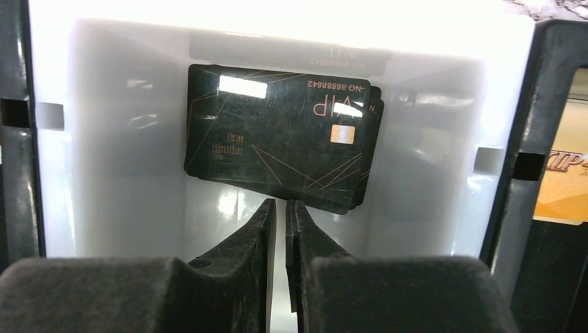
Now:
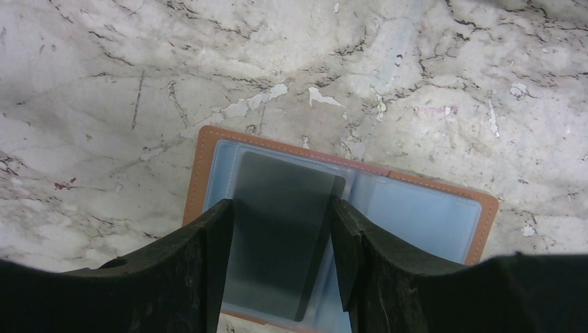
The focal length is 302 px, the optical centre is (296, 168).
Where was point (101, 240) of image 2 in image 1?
out of view
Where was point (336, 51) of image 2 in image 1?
out of view
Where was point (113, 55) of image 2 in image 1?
out of view
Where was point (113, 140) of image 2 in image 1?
out of view
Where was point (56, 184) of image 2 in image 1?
out of view
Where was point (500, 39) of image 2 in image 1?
out of view
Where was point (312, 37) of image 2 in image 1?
out of view
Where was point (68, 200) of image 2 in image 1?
out of view
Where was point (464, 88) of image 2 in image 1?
out of view
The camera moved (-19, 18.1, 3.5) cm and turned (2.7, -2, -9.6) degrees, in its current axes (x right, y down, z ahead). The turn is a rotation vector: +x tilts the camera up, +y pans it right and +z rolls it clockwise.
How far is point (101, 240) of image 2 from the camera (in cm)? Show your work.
Same point in image 1: out of view, so can't triangulate
Depth by eye: about 17.8 cm
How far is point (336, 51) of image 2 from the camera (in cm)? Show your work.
Same point in image 1: out of view, so can't triangulate
Depth by eye: about 15.2 cm
